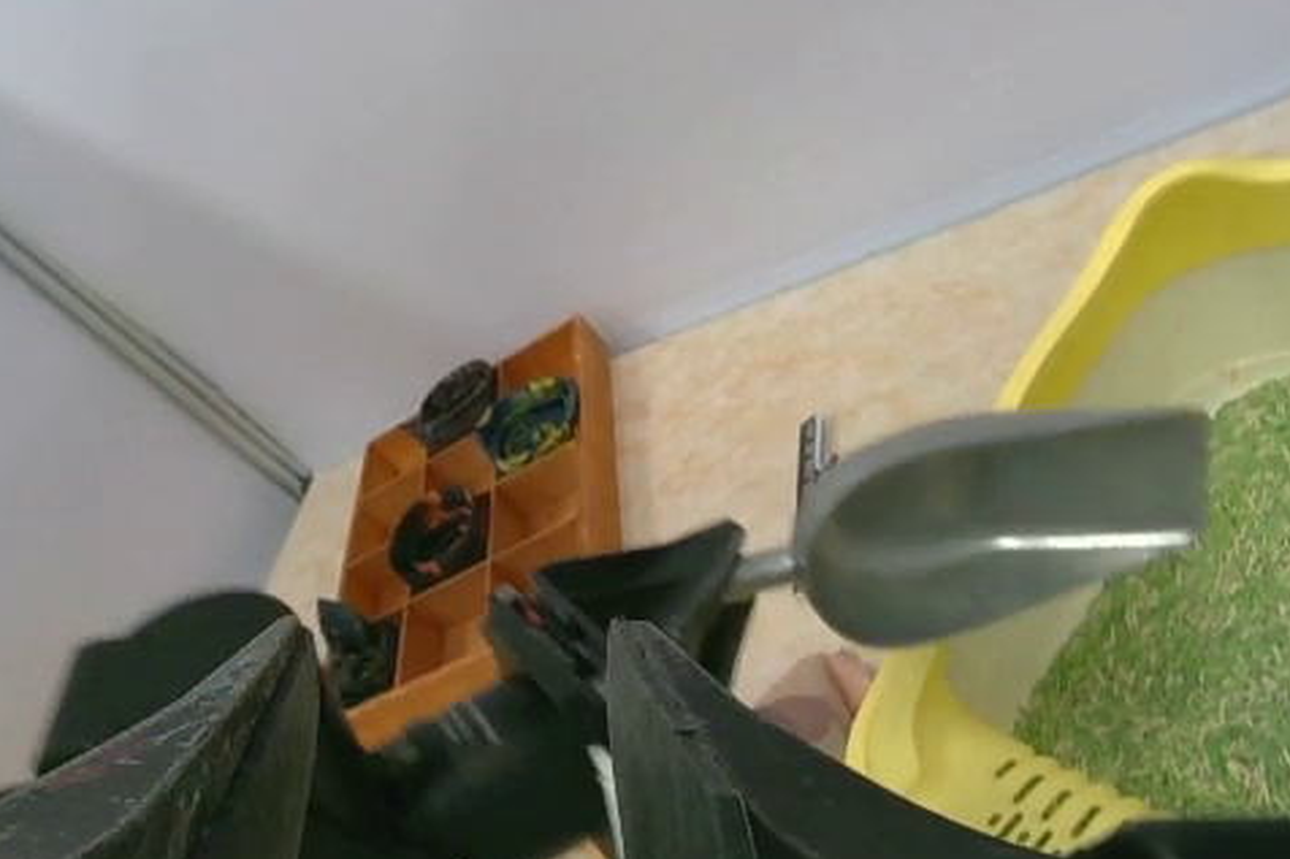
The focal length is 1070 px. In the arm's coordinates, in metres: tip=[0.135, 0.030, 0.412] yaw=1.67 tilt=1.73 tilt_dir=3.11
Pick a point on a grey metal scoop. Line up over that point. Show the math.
Grey metal scoop: at (960, 524)
Going straight down, the gripper lands: below the image
Offset right in the image ≈ 0.052 m
Offset up in the image ≈ 0.194 m
Image right, in the arm's axes = (cos(yaw), sin(yaw)) = (cos(1.67), sin(1.67)) = (-0.099, 0.995)
Image up, in the arm's axes = (-sin(yaw), cos(yaw)) = (-0.995, -0.099)
Move = offset right * image right + offset up * image up = 0.052 * (-0.099, 0.995) + 0.194 * (-0.995, -0.099) = (-0.198, 0.033) m
Goal = tip + move = (0.135, 0.030) + (-0.198, 0.033) = (-0.063, 0.063) m
Length of the move = sqrt((-0.198)^2 + 0.033^2) = 0.201 m
Lined up before moving (within 0.02 m)? 0.201 >= 0.02, so no
